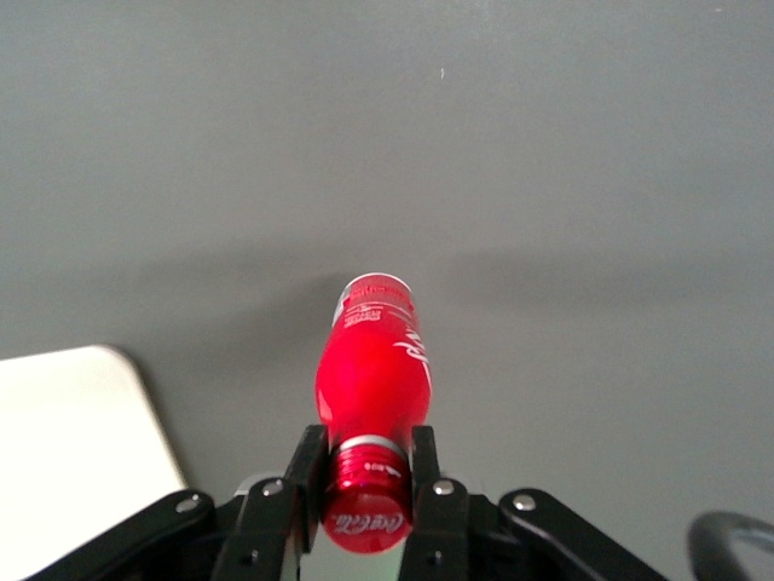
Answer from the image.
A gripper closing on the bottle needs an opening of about 4.1cm.
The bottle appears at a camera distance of 17.1cm.
